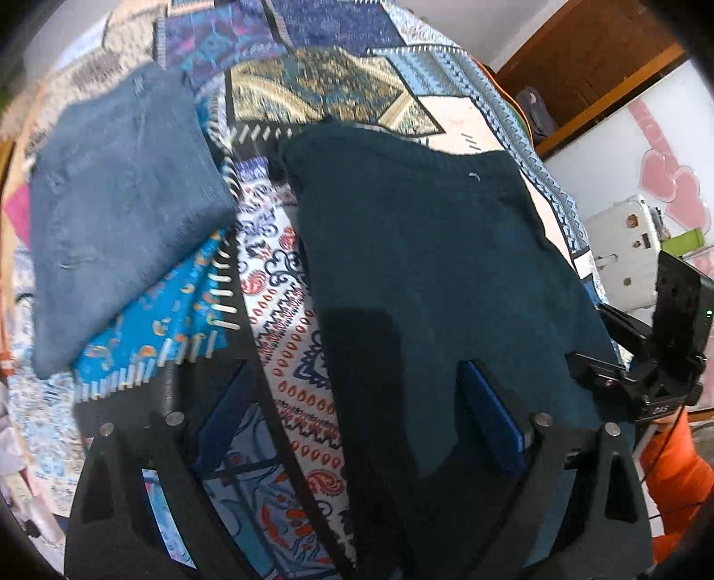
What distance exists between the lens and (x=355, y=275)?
0.381 ft

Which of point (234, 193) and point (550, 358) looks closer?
point (550, 358)

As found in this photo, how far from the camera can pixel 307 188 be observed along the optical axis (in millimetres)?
127

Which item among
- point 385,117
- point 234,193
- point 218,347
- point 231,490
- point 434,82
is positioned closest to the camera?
point 231,490

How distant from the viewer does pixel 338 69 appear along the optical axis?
0.237 m

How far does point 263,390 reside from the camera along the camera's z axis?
0.393 feet

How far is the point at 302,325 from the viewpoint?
14.0cm

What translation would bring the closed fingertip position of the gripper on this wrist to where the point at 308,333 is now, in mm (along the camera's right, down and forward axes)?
(-26, -11, 8)

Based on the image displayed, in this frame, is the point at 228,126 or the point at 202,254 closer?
the point at 202,254

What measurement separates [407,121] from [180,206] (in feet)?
0.881

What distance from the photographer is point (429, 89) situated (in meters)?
0.305

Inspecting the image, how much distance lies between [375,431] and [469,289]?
83 mm

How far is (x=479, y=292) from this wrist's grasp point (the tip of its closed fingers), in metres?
0.071

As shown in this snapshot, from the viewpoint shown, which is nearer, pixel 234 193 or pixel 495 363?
pixel 495 363

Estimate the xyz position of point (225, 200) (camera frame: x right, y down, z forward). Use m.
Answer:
(-0.073, -0.048, 0.133)

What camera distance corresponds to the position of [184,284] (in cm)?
13.2

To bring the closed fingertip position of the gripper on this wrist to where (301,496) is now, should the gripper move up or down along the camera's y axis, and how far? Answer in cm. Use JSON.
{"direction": "down", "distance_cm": 6.1}

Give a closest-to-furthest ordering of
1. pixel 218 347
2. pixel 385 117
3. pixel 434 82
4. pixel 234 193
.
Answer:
pixel 218 347 → pixel 234 193 → pixel 385 117 → pixel 434 82

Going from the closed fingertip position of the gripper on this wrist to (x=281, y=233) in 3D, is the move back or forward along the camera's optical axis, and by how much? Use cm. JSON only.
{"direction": "forward", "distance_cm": 3.6}

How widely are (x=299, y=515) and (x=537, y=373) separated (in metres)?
0.143

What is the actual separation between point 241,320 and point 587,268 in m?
0.384

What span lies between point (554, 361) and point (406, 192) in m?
0.133

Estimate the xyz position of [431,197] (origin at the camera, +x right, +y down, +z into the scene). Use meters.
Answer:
(0.041, -0.050, 0.144)

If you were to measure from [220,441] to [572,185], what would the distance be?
149.8cm

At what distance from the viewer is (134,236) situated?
12.5 centimetres

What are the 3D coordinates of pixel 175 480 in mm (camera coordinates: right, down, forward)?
(-43, 46, 42)

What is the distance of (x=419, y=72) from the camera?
0.311 meters
